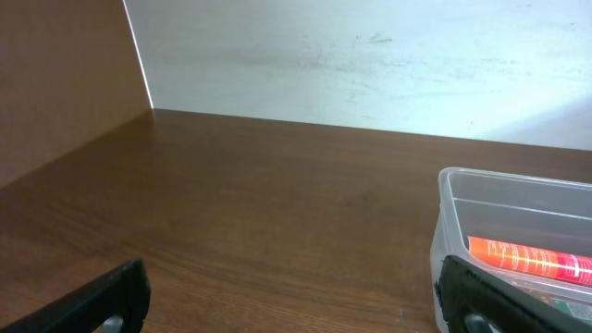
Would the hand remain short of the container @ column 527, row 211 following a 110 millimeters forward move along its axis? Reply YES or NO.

YES

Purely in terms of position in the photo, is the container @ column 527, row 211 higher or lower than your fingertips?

higher

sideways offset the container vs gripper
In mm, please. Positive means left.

-221

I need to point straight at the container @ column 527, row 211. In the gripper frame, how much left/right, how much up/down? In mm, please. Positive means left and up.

-221, -91

